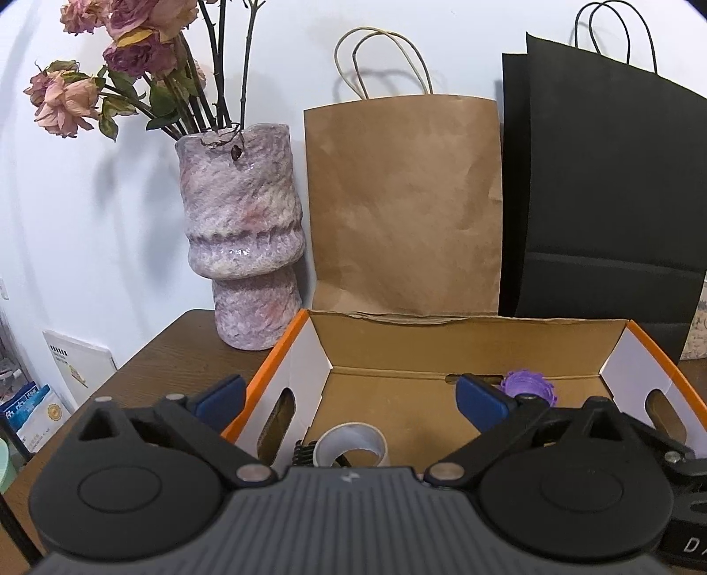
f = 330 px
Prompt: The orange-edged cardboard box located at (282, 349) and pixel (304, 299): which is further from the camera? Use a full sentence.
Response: Of the orange-edged cardboard box located at (282, 349) and pixel (304, 299), the more remote from the camera is pixel (304, 299).

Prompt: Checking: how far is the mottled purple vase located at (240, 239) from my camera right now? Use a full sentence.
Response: The mottled purple vase located at (240, 239) lies at roughly 30.2cm from the camera.

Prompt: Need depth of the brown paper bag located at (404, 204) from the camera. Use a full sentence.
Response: From where the picture was taken, the brown paper bag located at (404, 204) is about 31.1cm away.

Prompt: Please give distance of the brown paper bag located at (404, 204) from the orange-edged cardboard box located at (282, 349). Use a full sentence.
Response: The brown paper bag located at (404, 204) and the orange-edged cardboard box located at (282, 349) are 18.0cm apart.

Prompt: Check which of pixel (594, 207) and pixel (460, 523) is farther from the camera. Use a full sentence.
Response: Of the pair pixel (594, 207) and pixel (460, 523), the one farther out is pixel (594, 207).

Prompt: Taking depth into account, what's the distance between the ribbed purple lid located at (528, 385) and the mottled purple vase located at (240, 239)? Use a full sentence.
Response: The estimated distance from the mottled purple vase located at (240, 239) to the ribbed purple lid located at (528, 385) is 29.7cm.

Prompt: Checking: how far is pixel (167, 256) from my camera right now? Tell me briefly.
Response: Pixel (167, 256) sits 48.1cm from the camera.

